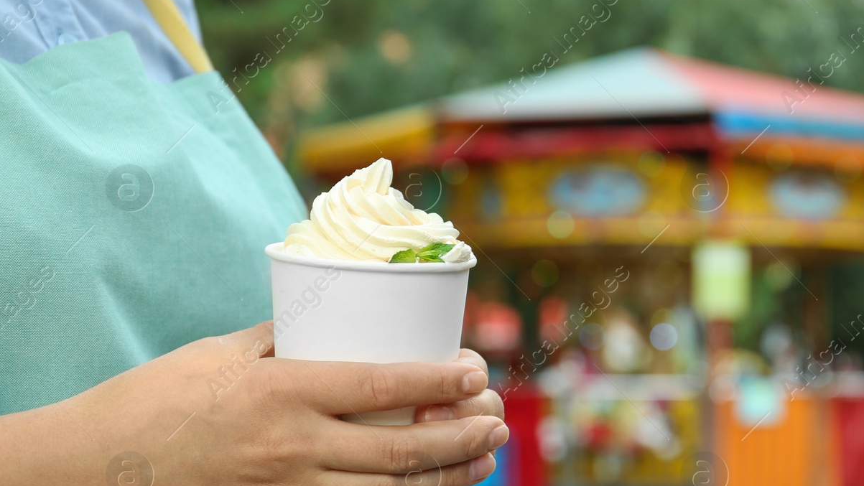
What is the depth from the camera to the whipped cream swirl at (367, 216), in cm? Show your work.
Edge pixels: (283, 244), (470, 248)
Actual span across the line of sight ≈ 19.2 cm
Apparent span = √((470 − 283)² + (248 − 244)²) = 187 px
Focal length ≈ 1150 px
Depth = focal length × actual span ÷ apparent span = 1150 × 19.2 ÷ 187 = 118.1 cm
